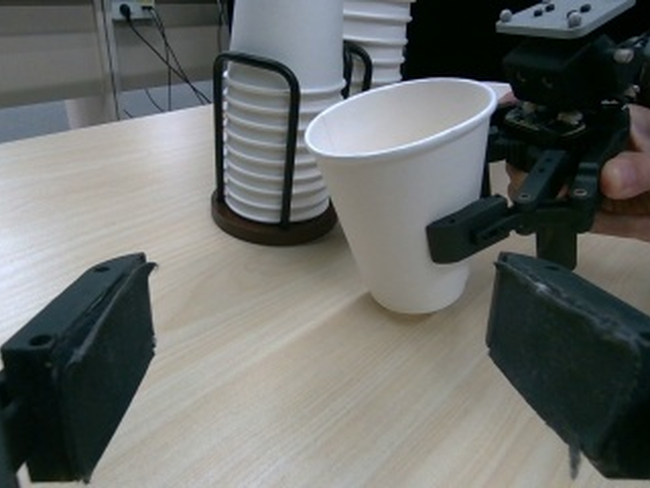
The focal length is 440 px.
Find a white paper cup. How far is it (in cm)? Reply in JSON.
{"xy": [401, 116], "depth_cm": 25.4}
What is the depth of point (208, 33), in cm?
139.3
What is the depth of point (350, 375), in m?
0.228
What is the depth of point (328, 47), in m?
0.273
